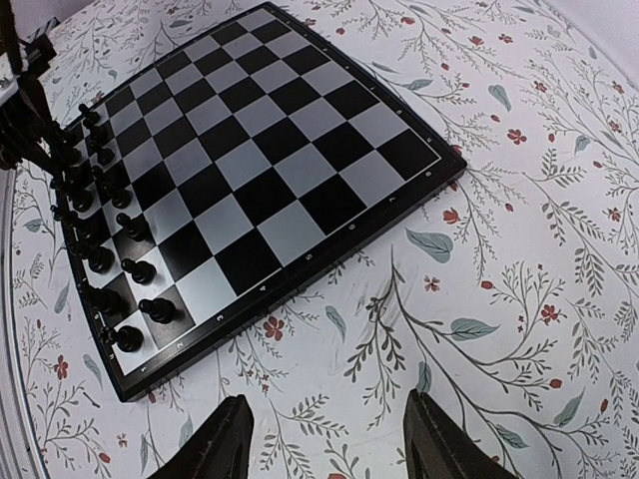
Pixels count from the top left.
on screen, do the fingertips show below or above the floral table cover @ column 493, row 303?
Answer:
Below.
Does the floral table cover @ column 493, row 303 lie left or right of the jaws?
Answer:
Right.
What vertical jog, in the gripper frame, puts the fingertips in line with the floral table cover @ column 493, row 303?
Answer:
0.035 m down.
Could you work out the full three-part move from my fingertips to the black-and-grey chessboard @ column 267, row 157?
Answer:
0.038 m left / 0.040 m up / 0.169 m forward.
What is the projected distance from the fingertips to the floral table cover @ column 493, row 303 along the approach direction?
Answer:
0.097 m.
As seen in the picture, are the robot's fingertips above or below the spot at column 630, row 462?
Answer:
Above.
